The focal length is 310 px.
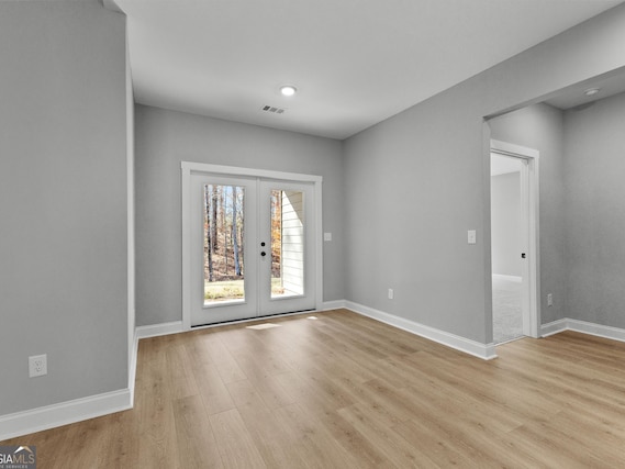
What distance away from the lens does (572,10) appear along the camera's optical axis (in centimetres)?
215

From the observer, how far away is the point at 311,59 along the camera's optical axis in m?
2.83

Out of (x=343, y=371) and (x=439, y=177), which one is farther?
(x=439, y=177)

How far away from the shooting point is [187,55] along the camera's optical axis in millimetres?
2757

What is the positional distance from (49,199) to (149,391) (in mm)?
1574

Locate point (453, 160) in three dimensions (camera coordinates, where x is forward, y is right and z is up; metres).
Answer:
(3.33, 1.53, 0.80)

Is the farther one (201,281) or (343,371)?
(201,281)

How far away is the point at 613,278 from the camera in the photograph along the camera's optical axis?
356 cm

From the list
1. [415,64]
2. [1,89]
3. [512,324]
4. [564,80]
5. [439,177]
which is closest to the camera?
[1,89]

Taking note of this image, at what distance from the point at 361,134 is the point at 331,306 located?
9.15 ft

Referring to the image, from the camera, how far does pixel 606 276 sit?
3.61 meters

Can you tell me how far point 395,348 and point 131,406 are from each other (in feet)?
7.99

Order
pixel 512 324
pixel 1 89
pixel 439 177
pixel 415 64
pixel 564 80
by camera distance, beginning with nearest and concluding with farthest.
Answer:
pixel 1 89
pixel 564 80
pixel 415 64
pixel 439 177
pixel 512 324

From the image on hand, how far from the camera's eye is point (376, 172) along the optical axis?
14.7 feet

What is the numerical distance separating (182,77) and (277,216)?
85.3 inches

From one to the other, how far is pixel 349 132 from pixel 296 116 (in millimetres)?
1043

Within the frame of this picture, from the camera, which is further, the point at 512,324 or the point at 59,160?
the point at 512,324

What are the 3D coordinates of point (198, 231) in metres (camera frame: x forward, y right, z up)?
(4.10, -1.50, 0.04)

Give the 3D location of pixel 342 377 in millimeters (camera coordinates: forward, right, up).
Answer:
(2643, 255, -1221)

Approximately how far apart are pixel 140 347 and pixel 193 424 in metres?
1.79

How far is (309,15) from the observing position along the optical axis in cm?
225

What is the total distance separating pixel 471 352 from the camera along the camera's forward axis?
3.12m

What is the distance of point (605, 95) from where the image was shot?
3.59 meters
